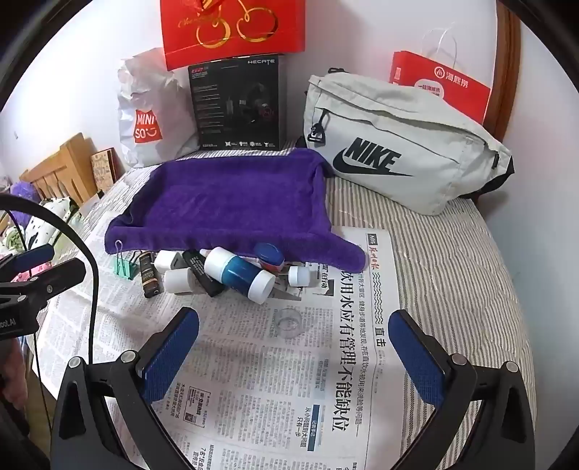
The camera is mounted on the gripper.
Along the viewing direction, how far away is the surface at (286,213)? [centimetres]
33.3 centimetres

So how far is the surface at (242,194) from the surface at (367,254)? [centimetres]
22.7 centimetres

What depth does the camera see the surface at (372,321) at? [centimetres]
22.3 centimetres

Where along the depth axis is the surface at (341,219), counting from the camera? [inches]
13.2 inches

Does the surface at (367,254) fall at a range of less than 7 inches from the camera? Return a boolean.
false

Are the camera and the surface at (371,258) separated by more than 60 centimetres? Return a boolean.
false

